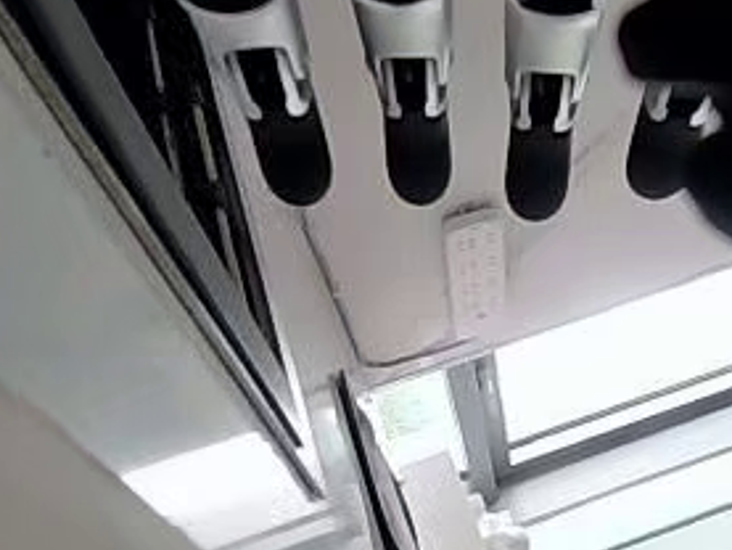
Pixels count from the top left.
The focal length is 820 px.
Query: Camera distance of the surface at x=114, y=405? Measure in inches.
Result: 6.7 inches
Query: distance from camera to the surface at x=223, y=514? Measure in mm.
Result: 227 millimetres
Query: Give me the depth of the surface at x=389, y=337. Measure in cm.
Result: 108.4 centimetres
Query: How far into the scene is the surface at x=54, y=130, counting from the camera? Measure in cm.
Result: 15.5 centimetres
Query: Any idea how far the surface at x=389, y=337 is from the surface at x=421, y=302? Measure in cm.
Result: 6.9 centimetres
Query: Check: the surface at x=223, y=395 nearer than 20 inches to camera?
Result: yes
